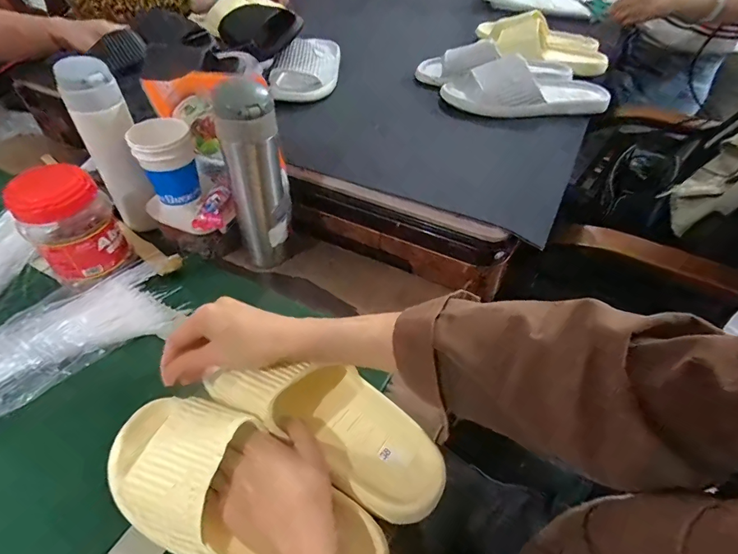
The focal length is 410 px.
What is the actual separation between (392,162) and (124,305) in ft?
1.756

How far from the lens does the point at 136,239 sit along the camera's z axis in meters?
0.600

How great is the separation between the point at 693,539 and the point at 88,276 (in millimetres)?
595

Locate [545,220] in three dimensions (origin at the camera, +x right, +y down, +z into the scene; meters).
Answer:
(0.295, -0.095, 0.687)

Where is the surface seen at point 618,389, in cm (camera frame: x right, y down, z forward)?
(16.1, 7.2, 26.5)

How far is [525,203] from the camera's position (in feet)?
2.288

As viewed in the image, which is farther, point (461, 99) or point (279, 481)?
point (461, 99)

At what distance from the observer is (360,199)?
537mm

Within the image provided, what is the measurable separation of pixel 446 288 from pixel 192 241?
357mm

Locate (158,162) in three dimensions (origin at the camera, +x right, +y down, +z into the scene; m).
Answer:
(-0.260, -0.142, 0.509)

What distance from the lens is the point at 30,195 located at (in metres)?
0.454

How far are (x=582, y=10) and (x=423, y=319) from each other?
3.210ft

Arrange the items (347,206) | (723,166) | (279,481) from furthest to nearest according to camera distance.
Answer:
1. (723,166)
2. (347,206)
3. (279,481)

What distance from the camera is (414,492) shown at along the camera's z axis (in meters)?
0.350

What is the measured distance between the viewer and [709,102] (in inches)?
64.46

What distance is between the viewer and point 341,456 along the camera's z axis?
1.196ft

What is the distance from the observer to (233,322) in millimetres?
362

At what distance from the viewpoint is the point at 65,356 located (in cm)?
43.8

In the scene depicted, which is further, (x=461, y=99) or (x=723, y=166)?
(x=723, y=166)

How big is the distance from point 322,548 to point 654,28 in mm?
1289

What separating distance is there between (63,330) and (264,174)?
0.914ft

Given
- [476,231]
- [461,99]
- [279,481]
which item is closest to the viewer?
[279,481]

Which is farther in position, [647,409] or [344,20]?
[344,20]
